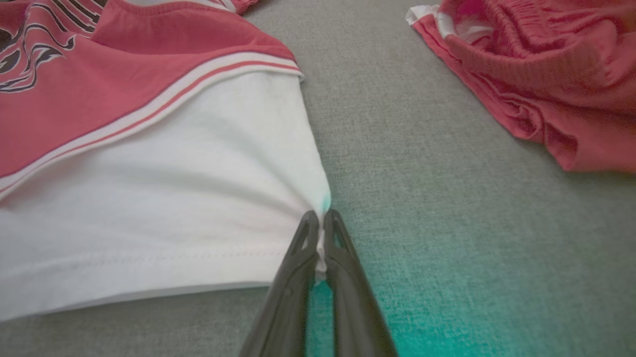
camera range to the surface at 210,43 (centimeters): 15
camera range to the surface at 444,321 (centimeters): 8
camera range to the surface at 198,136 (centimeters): 12
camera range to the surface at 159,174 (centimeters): 11
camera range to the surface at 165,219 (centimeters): 10
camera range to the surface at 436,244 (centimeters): 9
